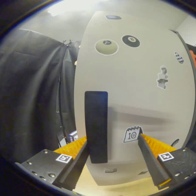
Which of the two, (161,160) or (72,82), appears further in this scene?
(72,82)

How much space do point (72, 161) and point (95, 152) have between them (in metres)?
0.055

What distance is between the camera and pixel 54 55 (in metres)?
0.814

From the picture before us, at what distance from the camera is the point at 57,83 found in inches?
35.70

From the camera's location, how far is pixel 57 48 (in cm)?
81.5

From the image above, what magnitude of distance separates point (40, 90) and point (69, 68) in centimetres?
39.6

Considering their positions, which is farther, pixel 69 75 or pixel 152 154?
pixel 69 75

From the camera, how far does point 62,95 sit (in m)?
0.915

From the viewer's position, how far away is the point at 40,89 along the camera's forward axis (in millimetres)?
759

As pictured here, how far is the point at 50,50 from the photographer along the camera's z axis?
2.458 feet

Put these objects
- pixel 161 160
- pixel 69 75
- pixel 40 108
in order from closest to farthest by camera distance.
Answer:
pixel 161 160, pixel 40 108, pixel 69 75

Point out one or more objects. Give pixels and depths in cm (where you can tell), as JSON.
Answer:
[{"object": "dark strip", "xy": [96, 127]}, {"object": "calendar sticker", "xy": [132, 134]}, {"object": "white cabinet door", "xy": [136, 89]}, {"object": "small blue-and-white box", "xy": [73, 136], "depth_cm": 58.7}]

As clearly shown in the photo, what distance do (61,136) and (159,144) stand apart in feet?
3.730

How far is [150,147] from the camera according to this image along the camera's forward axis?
3.24 inches

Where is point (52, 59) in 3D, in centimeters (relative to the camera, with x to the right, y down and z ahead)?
(-52.3, -47.0, 80.7)

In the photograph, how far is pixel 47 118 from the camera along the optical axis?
2.703 ft

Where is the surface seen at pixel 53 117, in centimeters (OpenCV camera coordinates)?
(-50.3, 24.1, 88.6)

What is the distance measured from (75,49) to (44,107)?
78.4 centimetres
